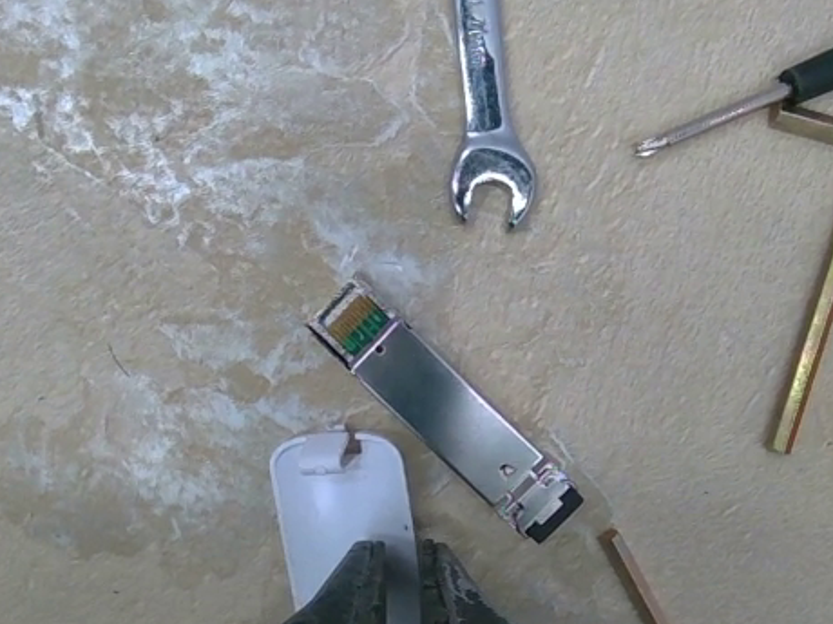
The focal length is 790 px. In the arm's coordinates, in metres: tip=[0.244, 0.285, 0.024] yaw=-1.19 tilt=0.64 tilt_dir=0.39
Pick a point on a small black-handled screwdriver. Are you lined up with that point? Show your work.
Small black-handled screwdriver: pixel (808, 85)
Going straight down, the gripper lands at: (405, 547)
Gap right in the picture ≈ 0.070 m
Gap up in the picture ≈ 0.085 m
Picture right, in the arm's axes = (cos(yaw), sin(yaw)) = (cos(-1.19), sin(-1.19)) = (0.372, -0.928)
Picture up, in the arm's axes = (-sin(yaw), cos(yaw)) = (0.928, 0.372)
Move = gap right × picture right + gap up × picture up = 0.070 × (0.372, -0.928) + 0.085 × (0.928, 0.372) = (0.105, -0.033) m
Target = tip + move = (0.244, 0.285) + (0.105, -0.033) = (0.349, 0.252) m
Length of the move = √(0.105² + (-0.033)²) = 0.110 m
Lined up (within 0.02 m)? 0.110 ≥ 0.02, so no
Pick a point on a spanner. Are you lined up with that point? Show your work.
Spanner: pixel (493, 160)
Going straight down, the gripper lands at: (405, 547)
Gap right in the picture ≈ 0.016 m
Gap up in the picture ≈ 0.073 m
Picture right, in the arm's axes = (cos(yaw), sin(yaw)) = (cos(-1.19), sin(-1.19)) = (0.372, -0.928)
Picture up, in the arm's axes = (-sin(yaw), cos(yaw)) = (0.928, 0.372)
Move = gap right × picture right + gap up × picture up = 0.016 × (0.372, -0.928) + 0.073 × (0.928, 0.372) = (0.074, 0.012) m
Target = tip + move = (0.244, 0.285) + (0.074, 0.012) = (0.318, 0.297) m
Length of the move = √(0.074² + 0.012²) = 0.075 m
Lined up (within 0.02 m)? 0.075 ≥ 0.02, so no
